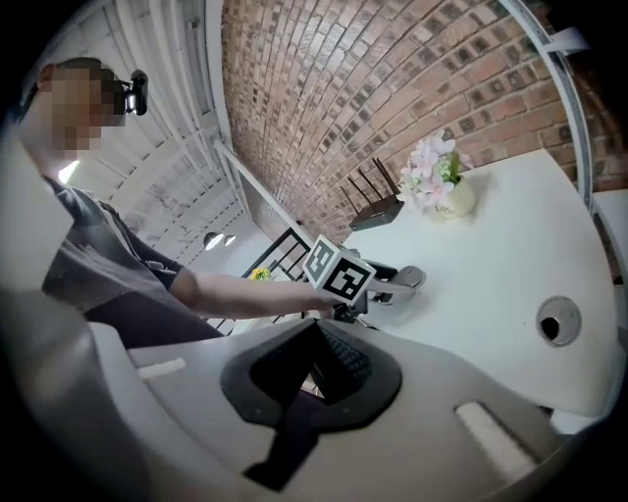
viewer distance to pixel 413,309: 0.23 m
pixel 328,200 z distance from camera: 1.17 m
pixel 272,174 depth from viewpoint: 1.53 m
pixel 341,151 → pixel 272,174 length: 1.08 m
